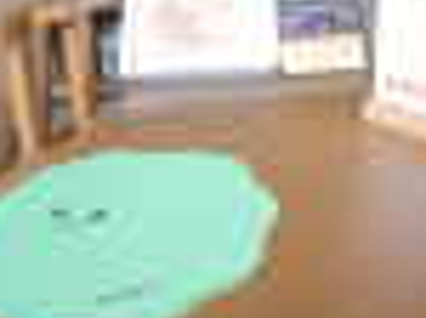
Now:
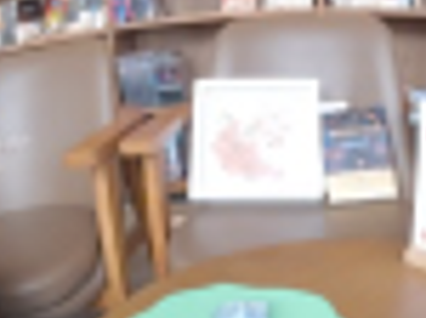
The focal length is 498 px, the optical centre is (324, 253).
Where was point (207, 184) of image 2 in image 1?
[141, 58]
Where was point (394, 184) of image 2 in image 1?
[361, 51]
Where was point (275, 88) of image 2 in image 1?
out of view
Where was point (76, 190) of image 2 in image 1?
[4, 82]
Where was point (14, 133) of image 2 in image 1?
out of view
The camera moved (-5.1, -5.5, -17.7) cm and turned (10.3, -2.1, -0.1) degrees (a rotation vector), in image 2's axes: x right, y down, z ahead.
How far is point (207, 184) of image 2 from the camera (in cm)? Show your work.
Match in image 1: (141, 58)
Lens distortion: too large to triangulate
Estimated depth ≈ 108.4 cm
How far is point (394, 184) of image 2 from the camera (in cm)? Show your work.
Match in image 1: (361, 51)
Lens distortion: too large to triangulate
Estimated depth ≈ 109.6 cm
